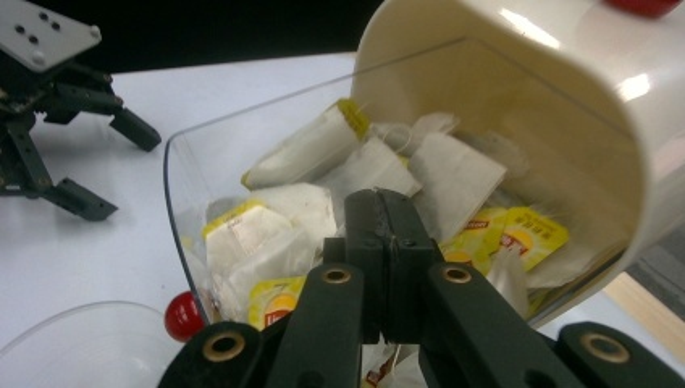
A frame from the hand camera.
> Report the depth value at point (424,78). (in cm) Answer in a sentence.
It's about 18.4 cm away.
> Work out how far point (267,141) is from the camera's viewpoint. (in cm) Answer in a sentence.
It's roughly 16.1 cm from the lens.
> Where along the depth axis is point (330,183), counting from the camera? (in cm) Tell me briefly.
About 16.9 cm.
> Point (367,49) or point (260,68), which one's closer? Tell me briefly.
Point (367,49), I think.
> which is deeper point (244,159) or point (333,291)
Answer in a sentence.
I'd go with point (244,159).
